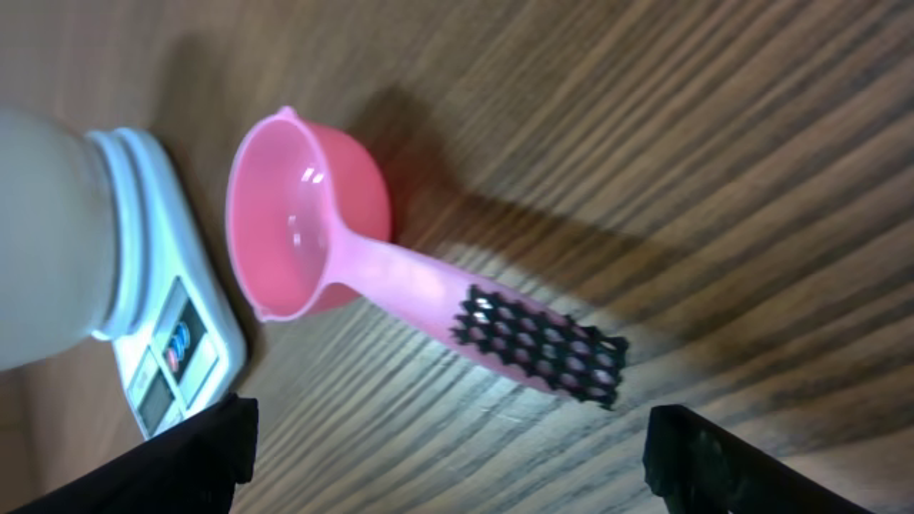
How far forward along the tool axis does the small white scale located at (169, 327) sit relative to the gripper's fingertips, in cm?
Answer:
Approximately 15.7 cm.
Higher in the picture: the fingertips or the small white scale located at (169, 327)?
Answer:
The small white scale located at (169, 327).
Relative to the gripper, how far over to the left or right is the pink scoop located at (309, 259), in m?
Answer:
0.059 m to the left.
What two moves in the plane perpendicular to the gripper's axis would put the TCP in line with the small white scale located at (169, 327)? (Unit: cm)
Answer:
16.9 cm to the left and 8.1 cm down.
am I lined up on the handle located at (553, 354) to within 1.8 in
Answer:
Yes.
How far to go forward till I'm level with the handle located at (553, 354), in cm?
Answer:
Approximately 1.2 cm.
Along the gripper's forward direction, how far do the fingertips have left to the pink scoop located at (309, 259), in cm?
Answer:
Approximately 9.8 cm.
